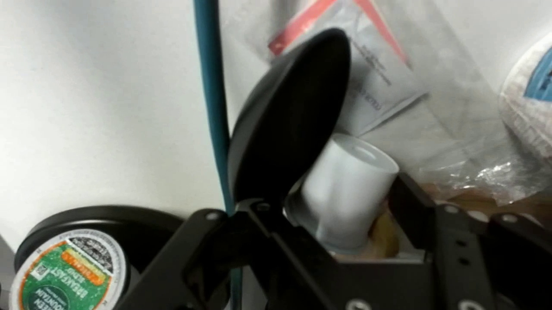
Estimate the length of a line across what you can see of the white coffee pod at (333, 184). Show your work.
True size ≈ 4.1 cm
Opposite edges: (311, 168), (376, 216)
Size in pixels = √((376 - 311)² + (216 - 168)²) = 81 px
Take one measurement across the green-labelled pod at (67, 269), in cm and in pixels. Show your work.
True size ≈ 5.2 cm
Opposite edges: (19, 269), (129, 269)
Size in pixels = 129 - 19 = 110 px
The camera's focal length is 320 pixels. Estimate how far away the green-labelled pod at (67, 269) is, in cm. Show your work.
Distance = focal length · true size / size in pixels = 320 · 5.2 / 110 = 15.1 cm
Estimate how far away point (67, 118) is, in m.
0.164
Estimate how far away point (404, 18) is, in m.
0.138
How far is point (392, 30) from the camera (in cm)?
14.1
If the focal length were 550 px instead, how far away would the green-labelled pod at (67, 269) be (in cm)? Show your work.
Distance = focal length · true size / size in pixels = 550 · 5.2 / 110 = 26.0 cm
